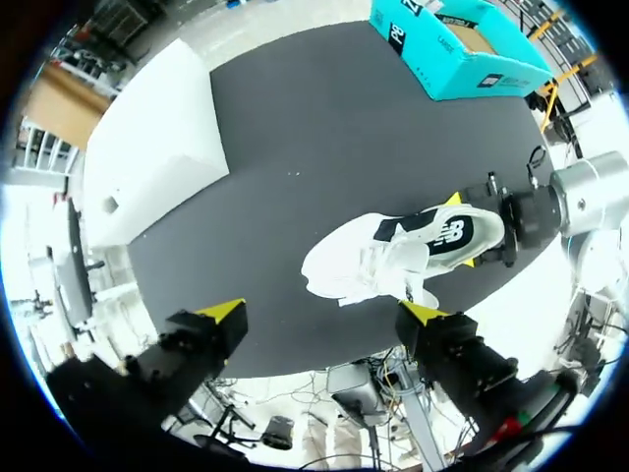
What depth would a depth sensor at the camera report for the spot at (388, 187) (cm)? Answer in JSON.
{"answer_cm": 31.5}
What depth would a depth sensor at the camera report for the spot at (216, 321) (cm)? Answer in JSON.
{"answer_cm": 7.5}
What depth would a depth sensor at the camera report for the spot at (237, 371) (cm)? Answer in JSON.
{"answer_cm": 36.2}
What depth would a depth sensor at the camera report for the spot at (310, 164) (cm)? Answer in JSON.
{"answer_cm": 32.6}
